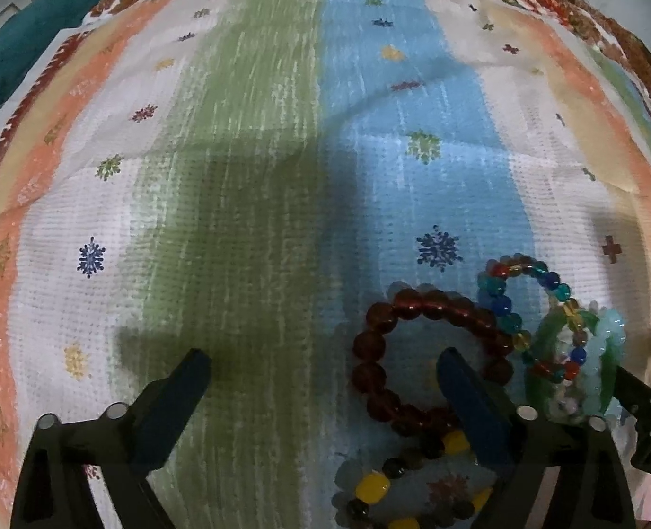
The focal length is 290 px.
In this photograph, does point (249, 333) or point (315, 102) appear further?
point (315, 102)

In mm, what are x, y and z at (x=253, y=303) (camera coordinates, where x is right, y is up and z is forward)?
(-31, -16, 121)

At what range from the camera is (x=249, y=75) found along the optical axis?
0.555 ft

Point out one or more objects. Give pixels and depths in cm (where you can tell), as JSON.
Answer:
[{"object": "dark red round-bead bracelet", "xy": [431, 353]}, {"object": "striped woven cloth", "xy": [262, 197], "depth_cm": 13.8}]

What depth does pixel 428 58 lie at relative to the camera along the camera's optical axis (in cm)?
18.1

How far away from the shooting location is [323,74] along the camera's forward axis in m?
0.169

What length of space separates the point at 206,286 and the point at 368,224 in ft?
0.262

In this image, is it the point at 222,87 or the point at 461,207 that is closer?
the point at 461,207

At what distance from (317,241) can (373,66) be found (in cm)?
14.6

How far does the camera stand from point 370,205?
0.137 meters

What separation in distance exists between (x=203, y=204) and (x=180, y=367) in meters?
0.082

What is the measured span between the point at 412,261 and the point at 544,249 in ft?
0.271

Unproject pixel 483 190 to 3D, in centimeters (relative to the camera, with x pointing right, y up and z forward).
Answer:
(8.7, 4.1, 13.9)

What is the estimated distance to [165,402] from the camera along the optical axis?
2.87 inches

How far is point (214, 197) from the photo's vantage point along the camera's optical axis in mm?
137

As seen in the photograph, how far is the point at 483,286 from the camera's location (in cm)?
12.4

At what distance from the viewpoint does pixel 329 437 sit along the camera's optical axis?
0.336 feet

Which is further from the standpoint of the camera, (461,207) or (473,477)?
(461,207)
